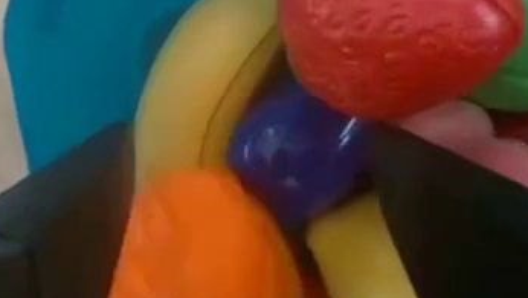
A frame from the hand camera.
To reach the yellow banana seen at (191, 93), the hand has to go left.
